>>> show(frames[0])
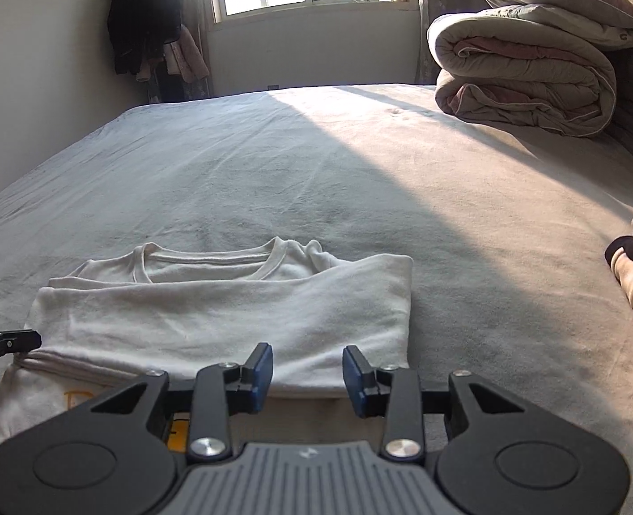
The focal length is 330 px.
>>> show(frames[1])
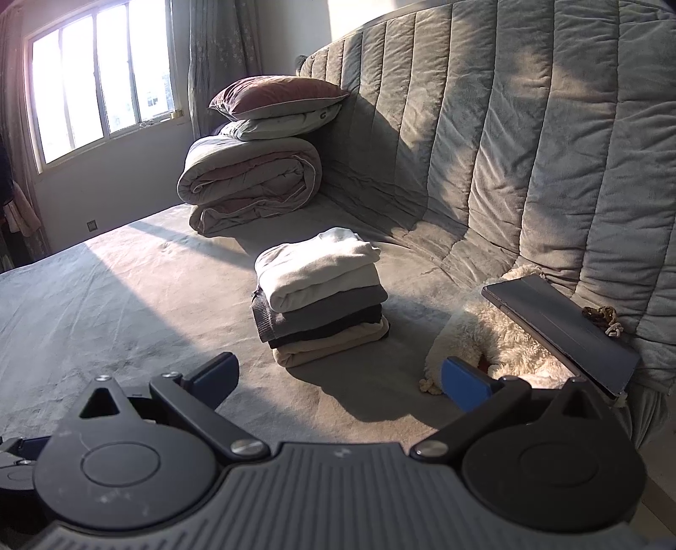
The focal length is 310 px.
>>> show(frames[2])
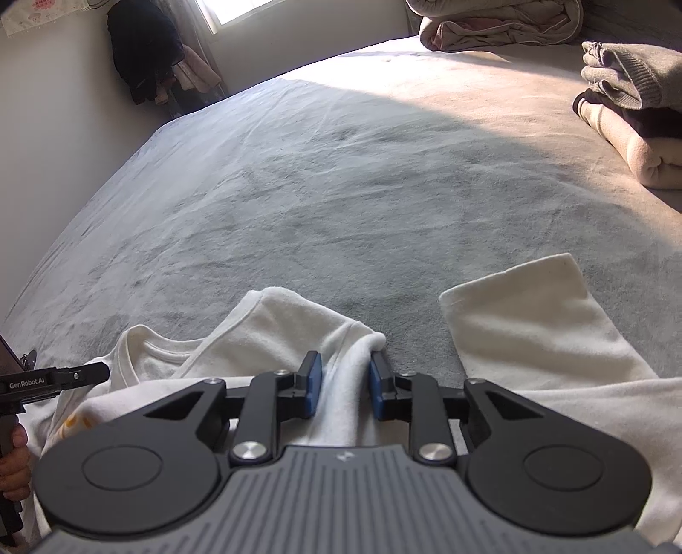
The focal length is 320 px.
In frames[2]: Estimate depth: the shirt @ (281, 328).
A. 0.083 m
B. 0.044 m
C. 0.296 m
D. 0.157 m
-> D. 0.157 m
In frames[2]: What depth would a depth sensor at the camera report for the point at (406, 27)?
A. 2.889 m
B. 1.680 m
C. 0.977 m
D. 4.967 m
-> B. 1.680 m
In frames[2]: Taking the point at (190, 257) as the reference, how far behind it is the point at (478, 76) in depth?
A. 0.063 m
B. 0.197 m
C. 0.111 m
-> C. 0.111 m
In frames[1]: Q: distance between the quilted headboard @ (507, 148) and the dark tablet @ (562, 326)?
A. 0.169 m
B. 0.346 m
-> B. 0.346 m
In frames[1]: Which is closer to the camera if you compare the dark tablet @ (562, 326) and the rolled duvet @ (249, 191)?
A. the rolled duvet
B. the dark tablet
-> B. the dark tablet
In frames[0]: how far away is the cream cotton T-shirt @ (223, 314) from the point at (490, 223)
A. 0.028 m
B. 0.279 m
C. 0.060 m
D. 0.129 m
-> B. 0.279 m
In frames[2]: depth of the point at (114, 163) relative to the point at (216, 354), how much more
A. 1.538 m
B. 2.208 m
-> A. 1.538 m
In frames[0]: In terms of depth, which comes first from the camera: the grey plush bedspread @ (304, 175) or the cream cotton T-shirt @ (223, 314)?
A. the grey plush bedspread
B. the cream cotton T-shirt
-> B. the cream cotton T-shirt
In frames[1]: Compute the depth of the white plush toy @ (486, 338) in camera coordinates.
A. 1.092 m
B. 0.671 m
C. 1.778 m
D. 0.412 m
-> D. 0.412 m
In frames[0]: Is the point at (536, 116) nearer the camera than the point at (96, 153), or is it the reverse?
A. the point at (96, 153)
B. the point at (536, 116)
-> B. the point at (536, 116)
